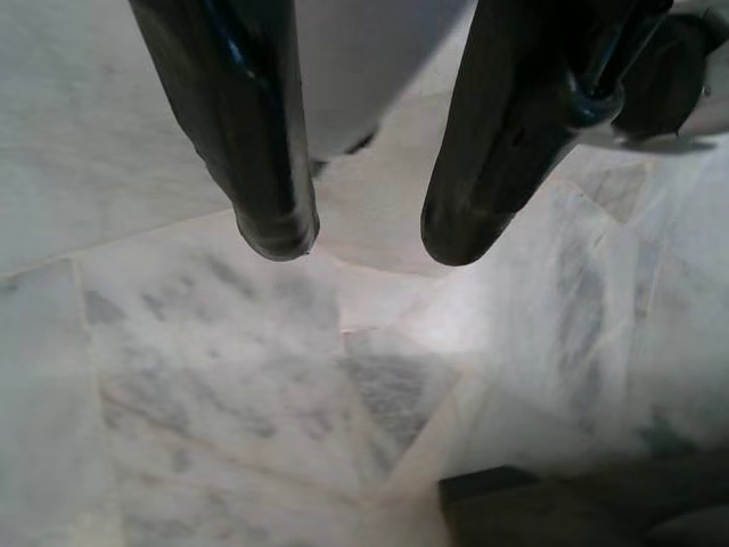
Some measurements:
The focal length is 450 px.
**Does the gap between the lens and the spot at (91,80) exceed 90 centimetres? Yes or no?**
No.

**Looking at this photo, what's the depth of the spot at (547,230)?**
68.4 centimetres.

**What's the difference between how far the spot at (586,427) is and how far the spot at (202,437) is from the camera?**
15.4 centimetres.

